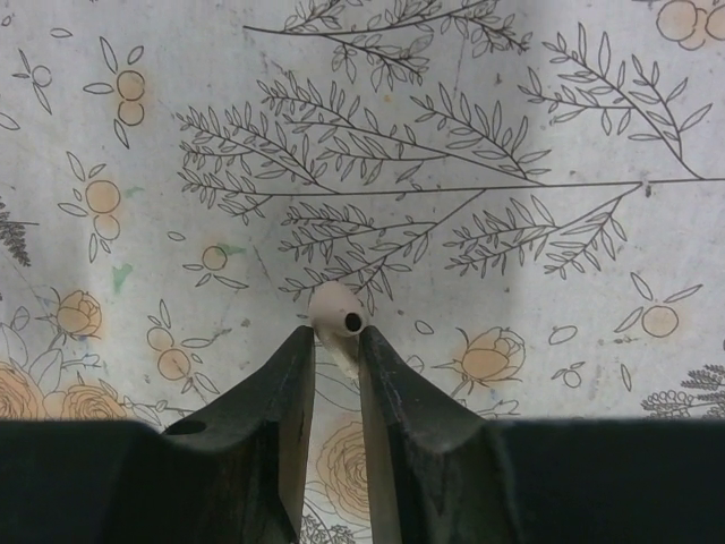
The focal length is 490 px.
depth to the point at <160, 223>: 6 inches
depth reading for the point at <352, 428>: 6 inches
the point at <573, 95> distance to camera: 5 inches
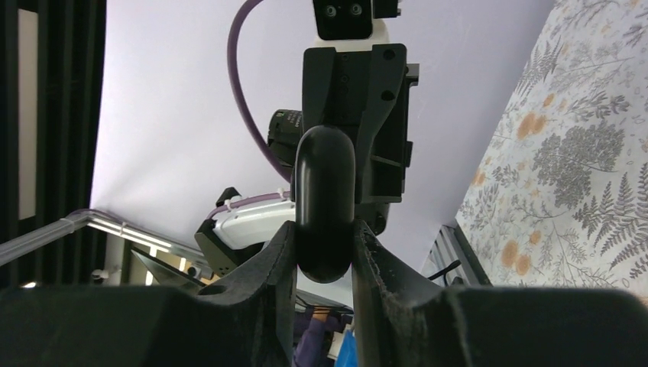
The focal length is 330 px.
depth to the point at <173, 178>: 34 inches
depth reading for the point at <337, 88>: 9 inches
the point at <115, 94> distance to camera: 32 inches
